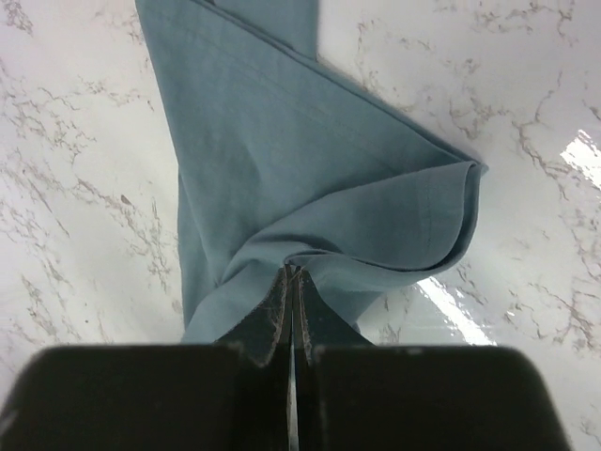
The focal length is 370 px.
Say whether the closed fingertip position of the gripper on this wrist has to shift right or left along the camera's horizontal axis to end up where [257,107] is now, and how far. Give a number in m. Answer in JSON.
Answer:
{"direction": "left", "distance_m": 0.024}

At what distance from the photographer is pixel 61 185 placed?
379mm

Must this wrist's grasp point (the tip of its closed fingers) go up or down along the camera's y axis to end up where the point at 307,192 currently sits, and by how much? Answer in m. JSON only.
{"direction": "up", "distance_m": 0.041}

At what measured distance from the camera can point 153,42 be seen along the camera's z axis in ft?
0.846

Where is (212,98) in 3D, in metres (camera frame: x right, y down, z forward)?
(-0.057, -0.085, 0.244)

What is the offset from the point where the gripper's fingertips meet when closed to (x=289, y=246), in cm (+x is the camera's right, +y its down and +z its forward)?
(-0.4, -0.8, 8.4)

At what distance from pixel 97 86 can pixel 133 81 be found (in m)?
0.050

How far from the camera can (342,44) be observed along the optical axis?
19.7 cm

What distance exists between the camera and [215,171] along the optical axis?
0.819 feet

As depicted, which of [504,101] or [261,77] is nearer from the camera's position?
[504,101]

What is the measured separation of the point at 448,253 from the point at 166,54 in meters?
0.226

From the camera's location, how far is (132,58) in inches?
11.06

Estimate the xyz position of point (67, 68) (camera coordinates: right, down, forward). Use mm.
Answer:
(-208, -142, 326)

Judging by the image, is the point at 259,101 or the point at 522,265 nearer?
the point at 522,265

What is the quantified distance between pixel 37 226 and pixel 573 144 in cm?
50.8

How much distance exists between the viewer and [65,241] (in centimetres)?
40.3

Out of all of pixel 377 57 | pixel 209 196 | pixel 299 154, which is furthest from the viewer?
pixel 209 196

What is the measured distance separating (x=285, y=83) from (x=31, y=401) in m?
0.210

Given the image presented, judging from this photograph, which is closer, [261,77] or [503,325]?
[503,325]

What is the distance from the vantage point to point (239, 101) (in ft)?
0.767

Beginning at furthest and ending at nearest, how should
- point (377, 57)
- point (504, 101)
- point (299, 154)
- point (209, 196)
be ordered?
point (209, 196) → point (299, 154) → point (377, 57) → point (504, 101)

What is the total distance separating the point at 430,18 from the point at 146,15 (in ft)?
0.641

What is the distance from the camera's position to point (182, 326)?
0.329m

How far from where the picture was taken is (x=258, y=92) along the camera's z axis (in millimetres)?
226

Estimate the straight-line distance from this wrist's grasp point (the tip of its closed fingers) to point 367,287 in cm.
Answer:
8.5

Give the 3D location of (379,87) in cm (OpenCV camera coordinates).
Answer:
(4.3, -7.3, 19.2)

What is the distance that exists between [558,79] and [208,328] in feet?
0.851
